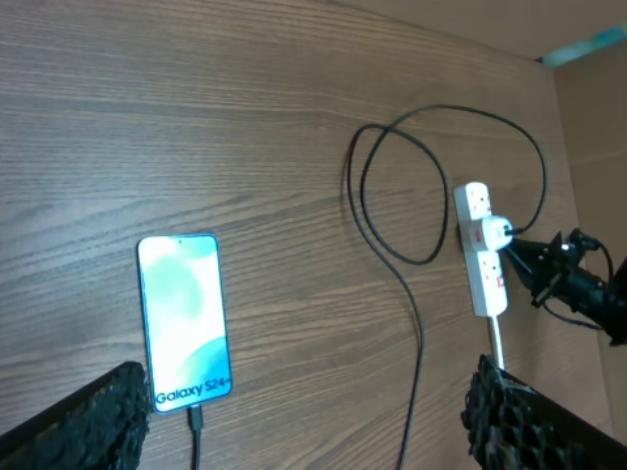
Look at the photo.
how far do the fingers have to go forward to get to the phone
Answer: 0.26m.
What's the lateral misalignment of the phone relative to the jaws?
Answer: Left 0.13m.
